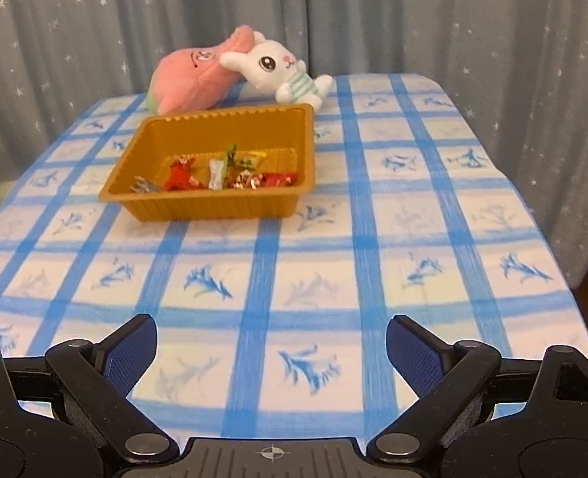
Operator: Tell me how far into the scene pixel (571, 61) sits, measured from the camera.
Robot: ~89.0 cm
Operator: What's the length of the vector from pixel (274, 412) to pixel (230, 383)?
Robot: ~5.0 cm
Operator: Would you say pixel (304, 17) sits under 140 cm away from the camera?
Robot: yep
